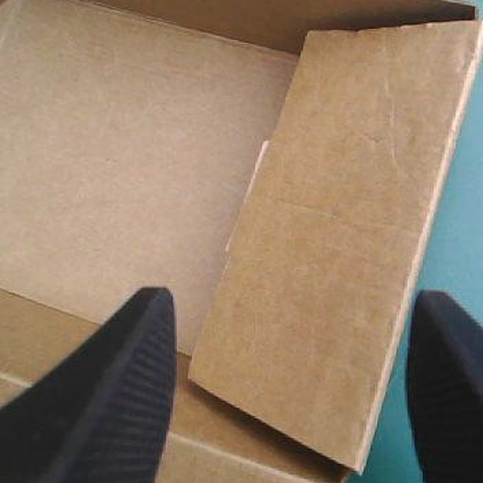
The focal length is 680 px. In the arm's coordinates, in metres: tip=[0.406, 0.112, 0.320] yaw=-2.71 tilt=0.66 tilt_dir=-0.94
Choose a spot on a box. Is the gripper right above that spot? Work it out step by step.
Box: pixel (100, 111)
Where the gripper would land: (340, 347)
Gap right in the image ≈ -0.147 m
Gap up in the image ≈ 0.134 m
Image right, in the arm's axes = (cos(yaw), sin(yaw)) = (cos(-2.71), sin(-2.71)) = (-0.908, -0.418)
Image up, in the arm's axes = (-sin(yaw), cos(yaw)) = (0.418, -0.908)
Move = gap right × image right + gap up × image up = -0.147 × (-0.908, -0.418) + 0.134 × (0.418, -0.908) = (0.189, -0.060) m
Target = tip + move = (0.406, 0.112) + (0.189, -0.060) = (0.595, 0.052) m
Length of the move = √(0.189² + (-0.060)²) = 0.198 m
Lined up (within 0.02 m)? 0.198 ≥ 0.02, so no
